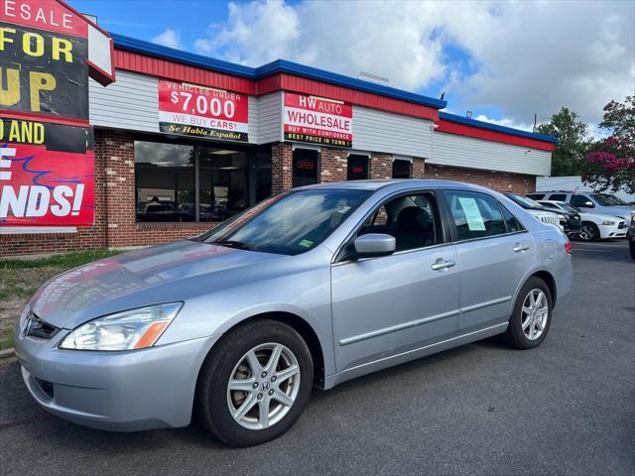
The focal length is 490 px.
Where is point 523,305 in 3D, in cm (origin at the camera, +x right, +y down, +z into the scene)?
(192, 63, 462)

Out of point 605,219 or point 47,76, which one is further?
point 605,219

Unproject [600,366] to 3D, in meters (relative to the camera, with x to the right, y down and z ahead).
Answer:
(2.50, 1.14, 4.37)

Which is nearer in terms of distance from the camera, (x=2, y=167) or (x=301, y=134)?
(x=2, y=167)

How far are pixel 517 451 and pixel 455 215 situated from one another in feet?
6.27

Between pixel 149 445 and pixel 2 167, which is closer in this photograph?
pixel 149 445

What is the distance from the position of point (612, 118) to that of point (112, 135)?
16.6m

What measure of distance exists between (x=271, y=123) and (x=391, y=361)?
31.2 ft

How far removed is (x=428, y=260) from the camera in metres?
3.74

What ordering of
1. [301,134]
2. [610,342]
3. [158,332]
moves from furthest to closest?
[301,134]
[610,342]
[158,332]

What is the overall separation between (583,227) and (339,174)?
8975 millimetres

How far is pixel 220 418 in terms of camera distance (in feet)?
9.00

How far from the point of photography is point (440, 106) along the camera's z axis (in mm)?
15836

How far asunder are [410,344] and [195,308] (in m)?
1.69

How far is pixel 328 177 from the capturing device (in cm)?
1331

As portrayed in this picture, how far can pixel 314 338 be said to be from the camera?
3.14m

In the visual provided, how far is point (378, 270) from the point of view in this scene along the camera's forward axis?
342 centimetres

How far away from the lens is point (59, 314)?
9.05 feet

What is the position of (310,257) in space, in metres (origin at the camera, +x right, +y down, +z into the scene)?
(-0.05, 0.13, 3.20)

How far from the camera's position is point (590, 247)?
14.8 m

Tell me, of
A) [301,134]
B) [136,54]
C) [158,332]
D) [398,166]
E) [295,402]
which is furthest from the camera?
[398,166]

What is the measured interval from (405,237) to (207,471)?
223 centimetres

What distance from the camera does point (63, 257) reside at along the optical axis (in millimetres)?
9367
